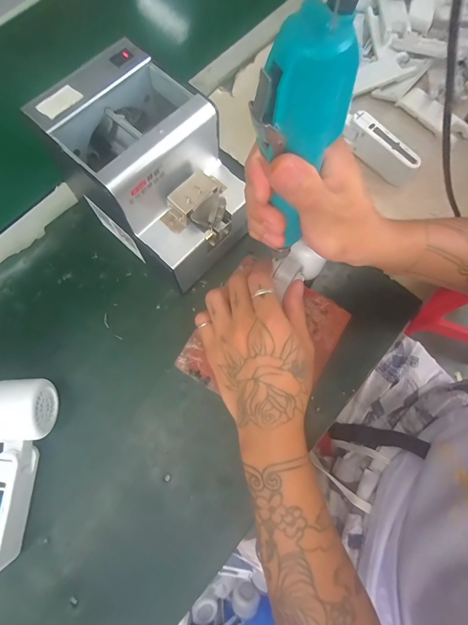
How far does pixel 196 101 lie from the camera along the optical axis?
293 millimetres

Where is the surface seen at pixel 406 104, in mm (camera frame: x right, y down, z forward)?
(244, -294, 469)

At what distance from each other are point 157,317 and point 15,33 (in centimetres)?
73.8

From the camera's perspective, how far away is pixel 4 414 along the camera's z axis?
312 millimetres

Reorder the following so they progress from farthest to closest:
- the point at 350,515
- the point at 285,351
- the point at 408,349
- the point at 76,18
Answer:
1. the point at 76,18
2. the point at 408,349
3. the point at 350,515
4. the point at 285,351

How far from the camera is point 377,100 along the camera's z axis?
1.570 feet

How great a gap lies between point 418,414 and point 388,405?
44 millimetres

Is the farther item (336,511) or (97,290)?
(336,511)

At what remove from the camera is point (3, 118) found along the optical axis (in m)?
0.89

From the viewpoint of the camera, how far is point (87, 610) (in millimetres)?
306

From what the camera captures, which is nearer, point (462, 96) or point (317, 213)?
point (317, 213)

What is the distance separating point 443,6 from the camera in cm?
51.6

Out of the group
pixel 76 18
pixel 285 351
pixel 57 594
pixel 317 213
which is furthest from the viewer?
pixel 76 18

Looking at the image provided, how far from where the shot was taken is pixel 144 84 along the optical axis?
0.32 m

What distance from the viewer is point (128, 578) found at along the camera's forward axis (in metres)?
0.32

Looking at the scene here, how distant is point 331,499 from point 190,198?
17.61 inches

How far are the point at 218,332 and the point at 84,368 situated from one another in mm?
173

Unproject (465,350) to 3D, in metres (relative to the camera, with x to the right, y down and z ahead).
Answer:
(0.716, 0.117, 1.024)

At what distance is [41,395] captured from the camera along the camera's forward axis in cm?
32.8

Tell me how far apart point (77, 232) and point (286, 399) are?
32.3 cm

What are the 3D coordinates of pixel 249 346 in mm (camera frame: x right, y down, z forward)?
(13, 28, 278)

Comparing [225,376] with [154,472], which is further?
[154,472]

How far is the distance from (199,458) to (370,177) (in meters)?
0.41
